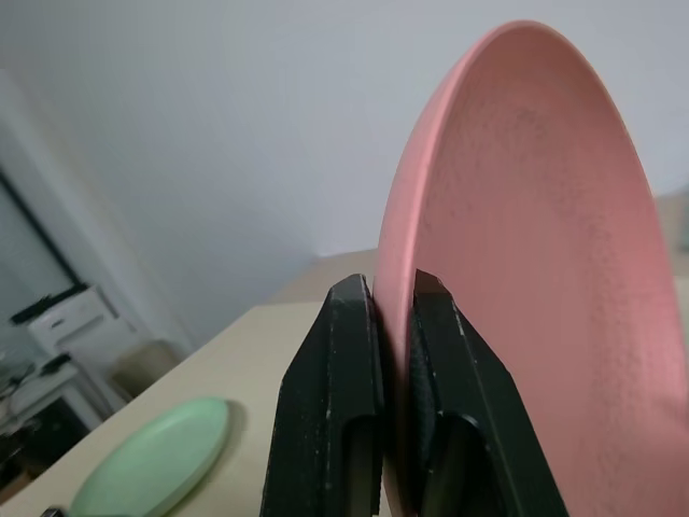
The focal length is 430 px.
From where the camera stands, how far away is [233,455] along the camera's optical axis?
1.484 feet

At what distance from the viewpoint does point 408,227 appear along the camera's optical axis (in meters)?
0.076

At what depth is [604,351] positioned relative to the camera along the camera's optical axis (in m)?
0.186

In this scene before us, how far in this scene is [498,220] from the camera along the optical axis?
14.5 cm

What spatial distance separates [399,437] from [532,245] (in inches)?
4.67

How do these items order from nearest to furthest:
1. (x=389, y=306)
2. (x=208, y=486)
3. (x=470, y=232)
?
(x=389, y=306), (x=470, y=232), (x=208, y=486)

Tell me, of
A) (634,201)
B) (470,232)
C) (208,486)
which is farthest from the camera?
(208,486)

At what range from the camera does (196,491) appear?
0.424 m

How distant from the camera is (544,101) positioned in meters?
0.154

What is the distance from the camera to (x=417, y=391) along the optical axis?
0.065m

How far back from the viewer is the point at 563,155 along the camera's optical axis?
17.1 centimetres

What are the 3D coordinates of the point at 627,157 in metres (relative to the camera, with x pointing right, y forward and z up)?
(0.125, 0.182, 0.044)

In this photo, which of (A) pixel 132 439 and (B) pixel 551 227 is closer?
(B) pixel 551 227

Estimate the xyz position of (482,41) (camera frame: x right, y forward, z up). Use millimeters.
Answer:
(35, 102, 52)

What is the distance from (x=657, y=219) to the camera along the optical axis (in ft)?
0.621

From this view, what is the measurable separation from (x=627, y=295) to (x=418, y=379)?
0.583 ft

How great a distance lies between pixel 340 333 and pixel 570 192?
0.152 metres

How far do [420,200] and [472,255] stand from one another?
0.200 feet

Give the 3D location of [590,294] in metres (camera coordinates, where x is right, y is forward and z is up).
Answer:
(0.112, 0.188, -0.016)

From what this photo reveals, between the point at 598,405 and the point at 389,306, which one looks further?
the point at 598,405

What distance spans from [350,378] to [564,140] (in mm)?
154
